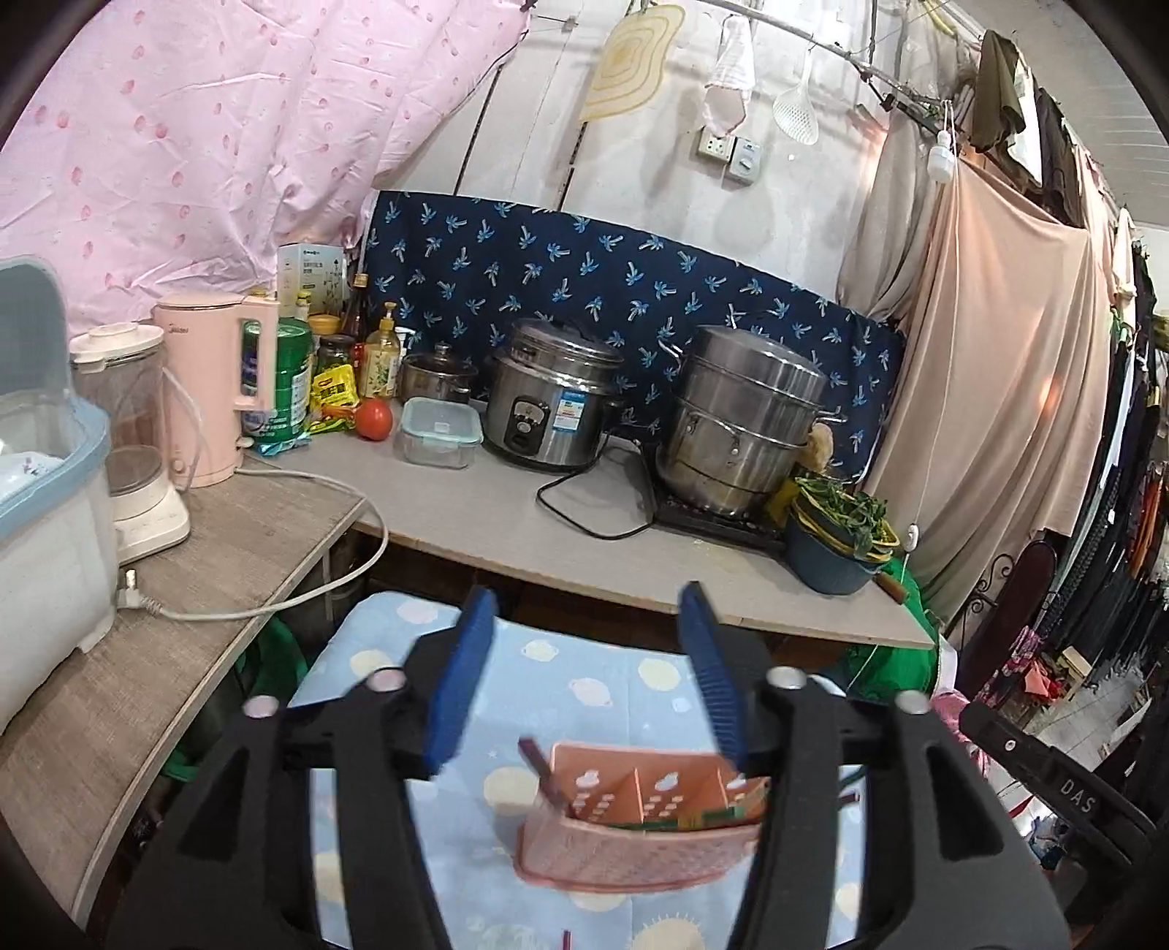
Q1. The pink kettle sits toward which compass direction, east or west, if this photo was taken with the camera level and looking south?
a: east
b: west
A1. a

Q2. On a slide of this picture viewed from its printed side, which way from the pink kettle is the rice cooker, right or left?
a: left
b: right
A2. b

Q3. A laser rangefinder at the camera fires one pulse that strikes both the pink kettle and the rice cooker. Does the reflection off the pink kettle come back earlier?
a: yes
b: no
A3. a

